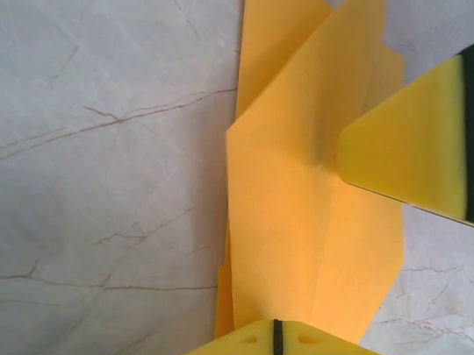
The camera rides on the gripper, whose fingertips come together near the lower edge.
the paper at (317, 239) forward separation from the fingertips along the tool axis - 3.9 centimeters.
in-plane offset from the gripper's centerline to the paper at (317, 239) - 1.4 centimeters to the right and 0.8 centimeters up.
